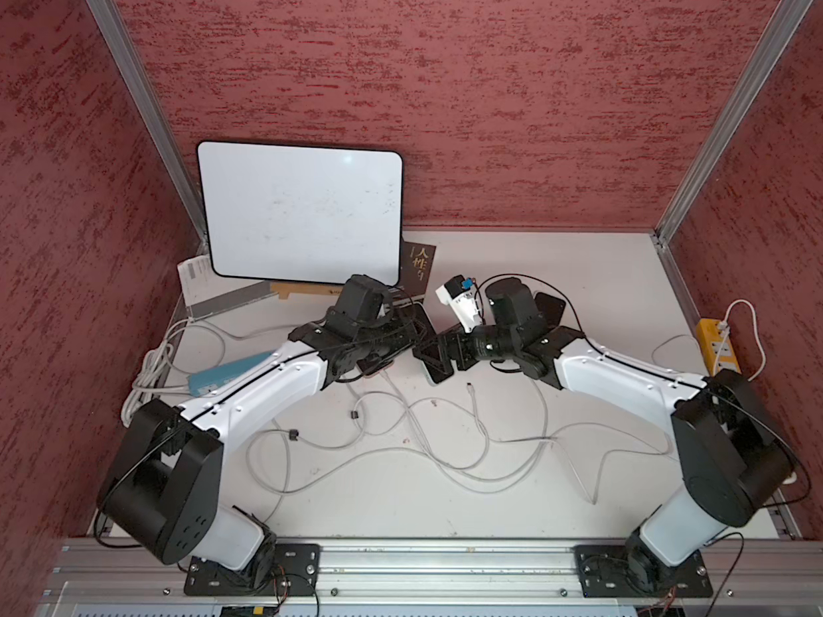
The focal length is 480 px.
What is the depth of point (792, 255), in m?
0.86
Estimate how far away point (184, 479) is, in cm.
42.8
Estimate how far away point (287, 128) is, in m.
1.04
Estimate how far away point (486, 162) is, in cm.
111.2
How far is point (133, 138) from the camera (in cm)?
96.9
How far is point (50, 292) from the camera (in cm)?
73.9
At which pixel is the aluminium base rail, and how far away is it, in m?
(502, 575), 0.765 m
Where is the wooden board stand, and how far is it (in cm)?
(284, 290), 108.8 cm
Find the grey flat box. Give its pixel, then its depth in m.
(208, 296), 1.086 m
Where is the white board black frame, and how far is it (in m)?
(273, 211), 1.007 m
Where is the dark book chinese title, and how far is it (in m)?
(417, 257), 1.160 m
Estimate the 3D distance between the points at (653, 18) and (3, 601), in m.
1.37
